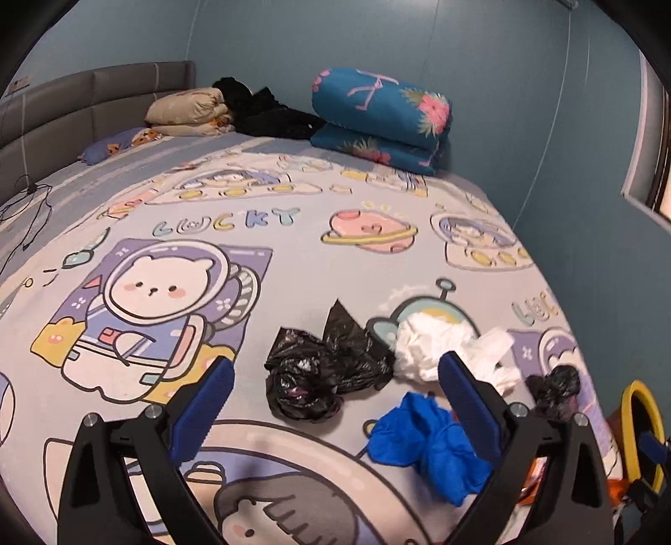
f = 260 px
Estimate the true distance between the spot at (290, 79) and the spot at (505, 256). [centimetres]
Roughly 164 centimetres in a straight line.
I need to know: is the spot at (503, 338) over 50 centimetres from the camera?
no
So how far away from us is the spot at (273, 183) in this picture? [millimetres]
Looks like 545 millimetres.
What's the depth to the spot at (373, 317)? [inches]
It's about 11 inches away.
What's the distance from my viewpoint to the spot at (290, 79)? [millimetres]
Roughly 1255 millimetres from the viewpoint.
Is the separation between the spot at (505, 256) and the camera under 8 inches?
no
